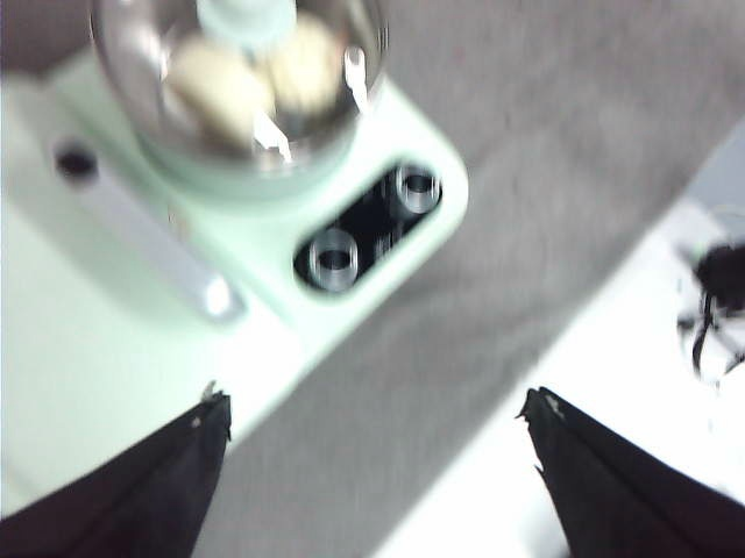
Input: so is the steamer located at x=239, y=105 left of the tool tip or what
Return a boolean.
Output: True
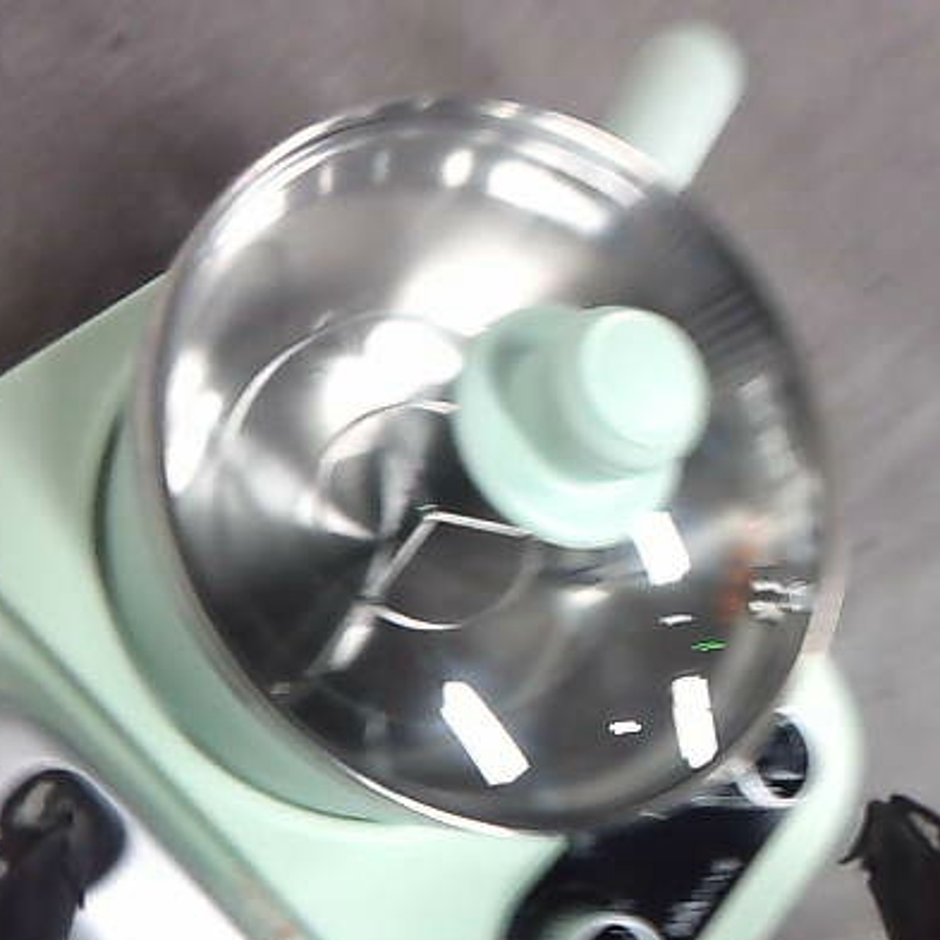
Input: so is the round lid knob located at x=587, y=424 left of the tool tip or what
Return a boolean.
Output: False
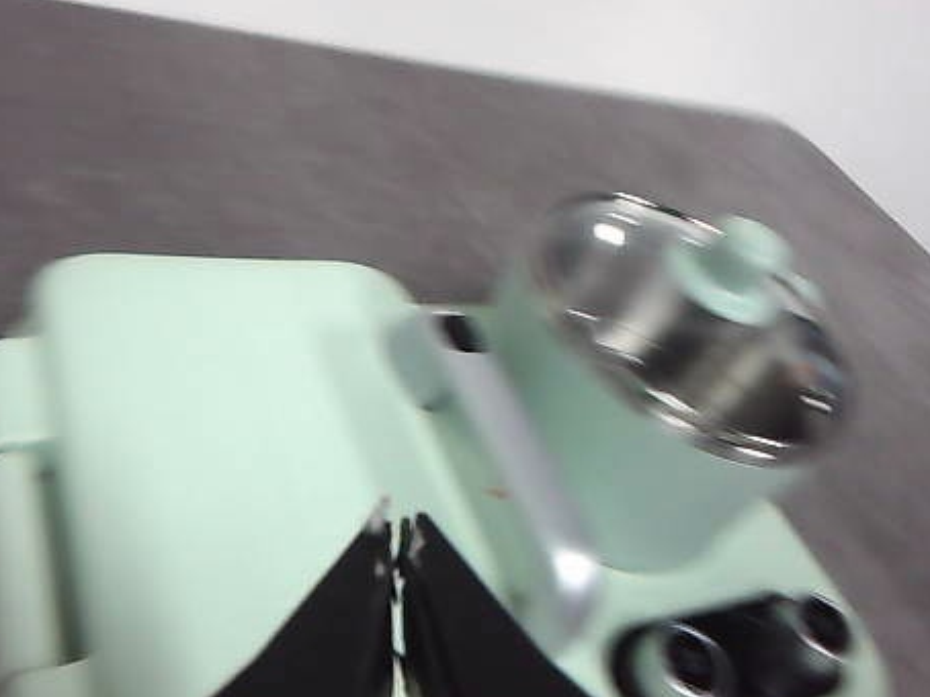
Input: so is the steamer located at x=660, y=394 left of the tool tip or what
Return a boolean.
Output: False
